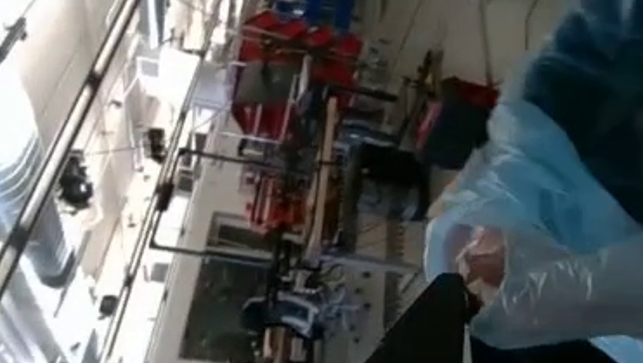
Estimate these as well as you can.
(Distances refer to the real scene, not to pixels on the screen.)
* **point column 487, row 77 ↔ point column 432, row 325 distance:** 11 feet
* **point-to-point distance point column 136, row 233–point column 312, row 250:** 6 feet
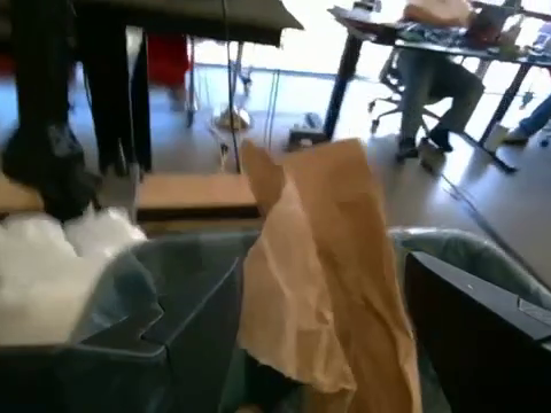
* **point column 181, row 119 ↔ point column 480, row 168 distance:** 7 feet
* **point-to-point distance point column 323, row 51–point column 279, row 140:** 4 feet
